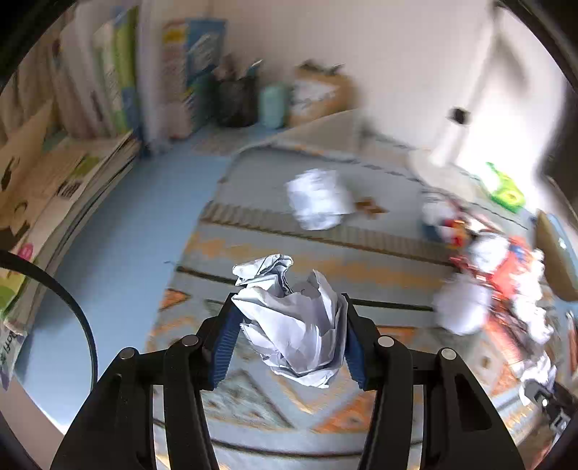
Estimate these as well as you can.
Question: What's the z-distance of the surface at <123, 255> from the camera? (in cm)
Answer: roughly 17.5 centimetres

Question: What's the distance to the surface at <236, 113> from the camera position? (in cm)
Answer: roughly 33.8 centimetres

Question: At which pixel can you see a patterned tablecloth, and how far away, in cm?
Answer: <253, 397>, 12.3 centimetres

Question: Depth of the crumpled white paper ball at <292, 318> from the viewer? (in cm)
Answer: roughly 9.0 centimetres

